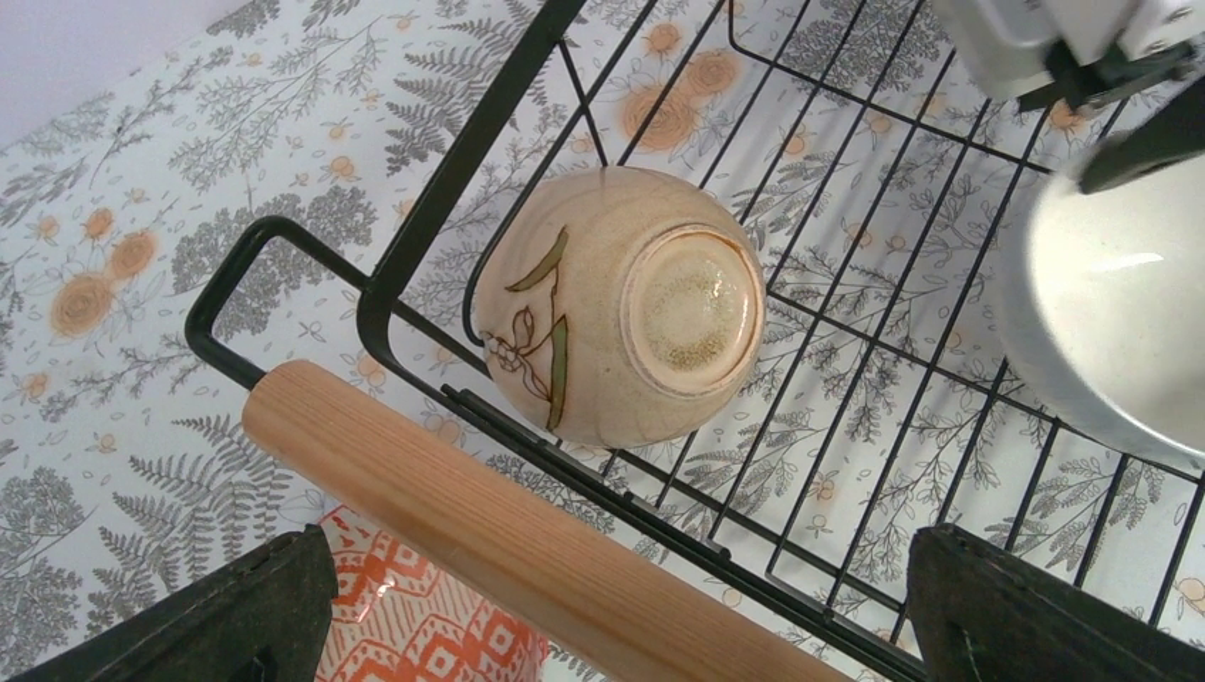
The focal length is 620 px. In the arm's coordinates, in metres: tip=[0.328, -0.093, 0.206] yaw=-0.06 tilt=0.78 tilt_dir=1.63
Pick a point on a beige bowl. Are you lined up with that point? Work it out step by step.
Beige bowl: at (621, 313)
Going straight down, the gripper lands at: (621, 561)
Offset right in the picture ≈ -0.009 m
Offset up in the picture ≈ 0.076 m
Picture right, in the arm's axes = (cos(yaw), sin(yaw)) = (cos(-0.06), sin(-0.06)) = (0.998, -0.060)
Picture up, in the arm's axes = (-sin(yaw), cos(yaw)) = (0.060, 0.998)
Move = offset right × picture right + offset up × picture up = -0.009 × (0.998, -0.060) + 0.076 × (0.060, 0.998) = (-0.004, 0.076) m
New position = tip + move = (0.328, -0.093) + (-0.004, 0.076) = (0.324, -0.017) m
Distance to move = √((-0.004)² + 0.076²) = 0.076 m
Lined up (within 0.02 m)? 0.076 ≥ 0.02, so no
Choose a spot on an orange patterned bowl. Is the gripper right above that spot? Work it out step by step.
Orange patterned bowl: at (415, 625)
Going straight down, the gripper lands at: (621, 561)
Offset right in the picture ≈ -0.115 m
Offset up in the picture ≈ -0.030 m
Picture right, in the arm's axes = (cos(yaw), sin(yaw)) = (cos(-0.06), sin(-0.06)) = (0.998, -0.060)
Picture up, in the arm's axes = (-sin(yaw), cos(yaw)) = (0.060, 0.998)
Move = offset right × picture right + offset up × picture up = -0.115 × (0.998, -0.060) + (-0.030) × (0.060, 0.998) = (-0.117, -0.023) m
New position = tip + move = (0.328, -0.093) + (-0.117, -0.023) = (0.211, -0.116) m
Distance to move = √((-0.117)² + (-0.023)²) = 0.119 m
Lined up (within 0.02 m)? 0.119 ≥ 0.02, so no
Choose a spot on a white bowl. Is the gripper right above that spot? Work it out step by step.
White bowl: at (1097, 283)
Going straight down, the gripper lands at: (621, 561)
Offset right in the picture ≈ 0.177 m
Offset up in the picture ≈ 0.103 m
Picture right, in the arm's axes = (cos(yaw), sin(yaw)) = (cos(-0.06), sin(-0.06)) = (0.998, -0.060)
Picture up, in the arm's axes = (-sin(yaw), cos(yaw)) = (0.060, 0.998)
Move = offset right × picture right + offset up × picture up = 0.177 × (0.998, -0.060) + 0.103 × (0.060, 0.998) = (0.183, 0.092) m
New position = tip + move = (0.328, -0.093) + (0.183, 0.092) = (0.511, -0.001) m
Distance to move = √(0.183² + 0.092²) = 0.205 m
Lined up (within 0.02 m)? 0.205 ≥ 0.02, so no
